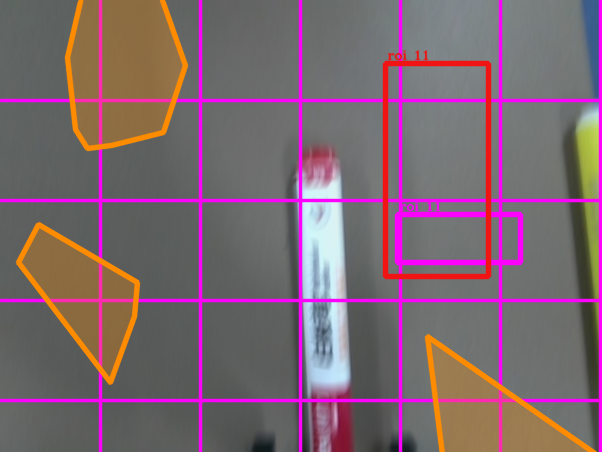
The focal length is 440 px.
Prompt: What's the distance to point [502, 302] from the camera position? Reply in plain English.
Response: The photo places point [502, 302] at a depth of 15.8 cm.

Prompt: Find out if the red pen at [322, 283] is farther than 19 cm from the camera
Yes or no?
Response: no

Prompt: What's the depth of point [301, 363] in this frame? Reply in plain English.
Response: From where the picture was taken, point [301, 363] is about 15.7 cm away.

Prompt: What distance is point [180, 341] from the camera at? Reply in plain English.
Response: The z-distance from the camera to point [180, 341] is 15.8 cm.

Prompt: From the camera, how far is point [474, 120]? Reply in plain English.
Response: In this image, the depth of point [474, 120] is roughly 16.0 cm.

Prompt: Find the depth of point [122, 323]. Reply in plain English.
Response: From the viewpoint of this photo, point [122, 323] is 15.8 cm away.

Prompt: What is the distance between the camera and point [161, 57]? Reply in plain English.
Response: Point [161, 57] sits 16.1 cm from the camera.

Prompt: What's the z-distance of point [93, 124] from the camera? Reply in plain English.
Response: Measured from the camera, point [93, 124] is 16.0 cm away.

